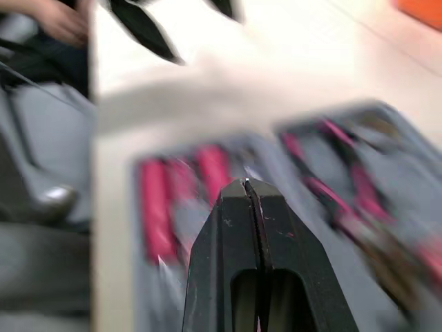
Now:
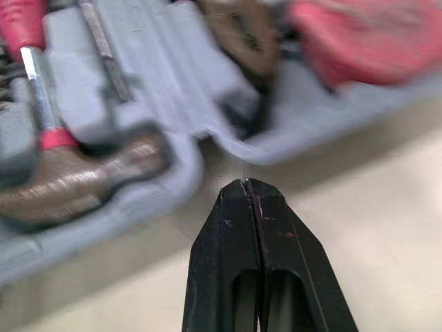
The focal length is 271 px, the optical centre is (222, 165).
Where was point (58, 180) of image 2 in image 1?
out of view
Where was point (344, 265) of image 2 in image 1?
out of view
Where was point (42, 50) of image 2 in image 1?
hidden
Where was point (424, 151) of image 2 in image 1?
out of view
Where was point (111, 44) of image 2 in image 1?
hidden
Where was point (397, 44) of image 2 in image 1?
out of view
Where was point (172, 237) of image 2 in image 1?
out of view
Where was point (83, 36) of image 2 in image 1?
hidden
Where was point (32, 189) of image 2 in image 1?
out of view
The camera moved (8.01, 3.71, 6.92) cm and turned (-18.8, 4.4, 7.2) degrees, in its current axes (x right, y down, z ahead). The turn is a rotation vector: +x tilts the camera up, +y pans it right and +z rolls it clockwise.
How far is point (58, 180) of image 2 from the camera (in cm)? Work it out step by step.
Match in image 1: out of view, so can't triangulate
Depth: about 9.7 cm
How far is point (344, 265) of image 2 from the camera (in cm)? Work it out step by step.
Match in image 1: out of view, so can't triangulate
Depth: about 9.8 cm
